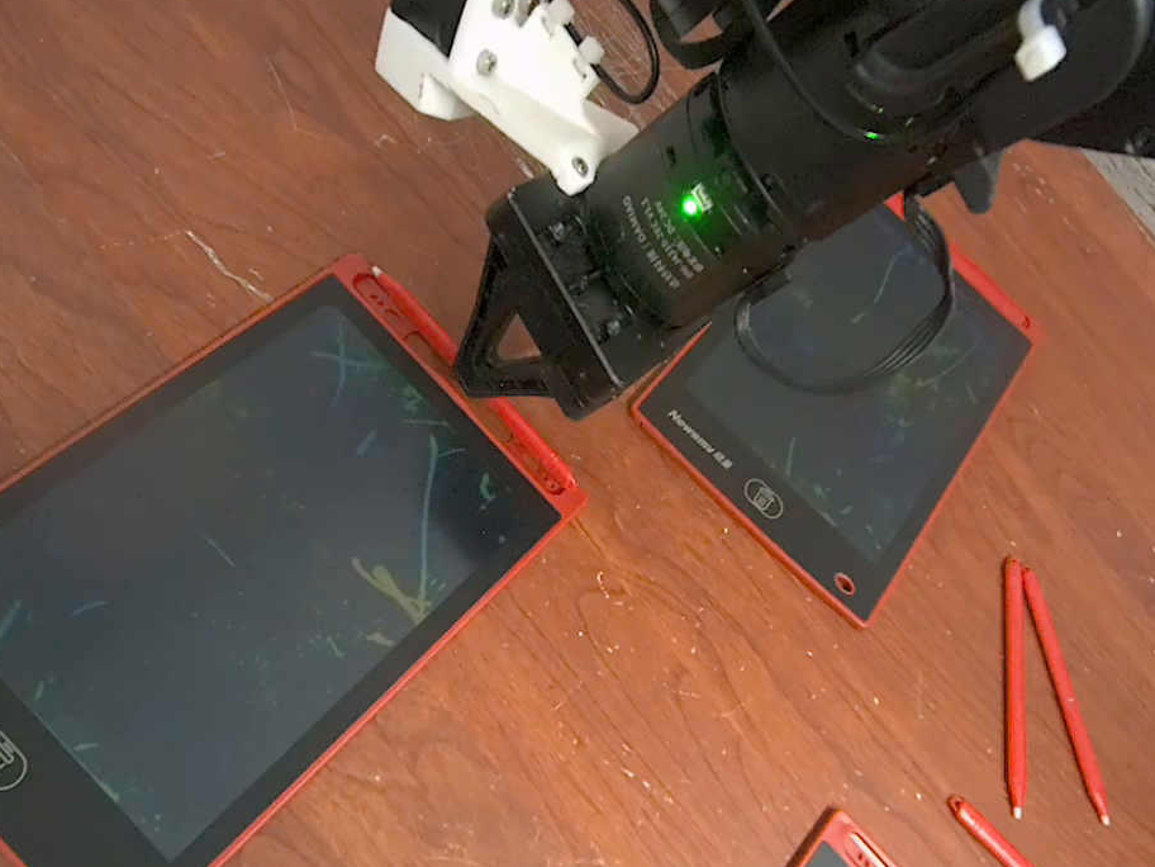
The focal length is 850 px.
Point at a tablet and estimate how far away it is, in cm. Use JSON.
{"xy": [127, 649], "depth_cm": 29.3}
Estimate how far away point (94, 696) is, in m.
0.285
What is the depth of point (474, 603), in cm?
33.3
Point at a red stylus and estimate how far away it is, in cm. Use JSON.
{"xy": [1013, 574], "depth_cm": 41.5}
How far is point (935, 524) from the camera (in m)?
0.415
